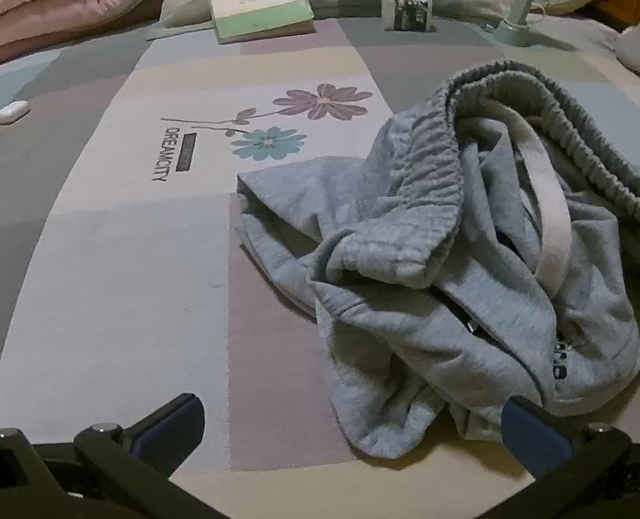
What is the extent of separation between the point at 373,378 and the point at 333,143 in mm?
278

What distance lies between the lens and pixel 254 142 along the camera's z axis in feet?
1.46

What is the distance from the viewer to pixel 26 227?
0.36 metres

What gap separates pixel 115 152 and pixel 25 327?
230mm

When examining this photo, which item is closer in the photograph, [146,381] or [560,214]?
[560,214]

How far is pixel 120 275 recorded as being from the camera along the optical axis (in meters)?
0.31

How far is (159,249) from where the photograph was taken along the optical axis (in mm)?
330

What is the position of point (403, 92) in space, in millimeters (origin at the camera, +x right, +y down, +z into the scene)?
(98, -202, 519)

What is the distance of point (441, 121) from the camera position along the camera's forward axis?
0.696 ft

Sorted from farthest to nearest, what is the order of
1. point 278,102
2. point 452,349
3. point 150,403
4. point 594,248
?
point 278,102 > point 150,403 > point 594,248 > point 452,349

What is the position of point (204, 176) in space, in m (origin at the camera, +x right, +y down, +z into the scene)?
(-0.104, -0.076, 0.401)

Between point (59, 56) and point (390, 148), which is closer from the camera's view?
point (390, 148)

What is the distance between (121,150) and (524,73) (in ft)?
1.29

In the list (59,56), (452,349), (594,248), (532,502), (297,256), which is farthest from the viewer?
(59,56)

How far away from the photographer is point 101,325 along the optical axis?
280 mm

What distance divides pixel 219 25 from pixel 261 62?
0.17 meters

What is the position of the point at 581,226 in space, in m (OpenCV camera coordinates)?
(0.136, -0.019, 0.212)

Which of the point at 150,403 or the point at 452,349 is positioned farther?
the point at 150,403

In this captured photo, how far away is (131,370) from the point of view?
25.5cm

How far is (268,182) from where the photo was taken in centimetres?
28.5

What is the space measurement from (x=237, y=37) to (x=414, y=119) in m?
0.58

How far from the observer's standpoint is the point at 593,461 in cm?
7.0

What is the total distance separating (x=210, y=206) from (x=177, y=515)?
32.3cm
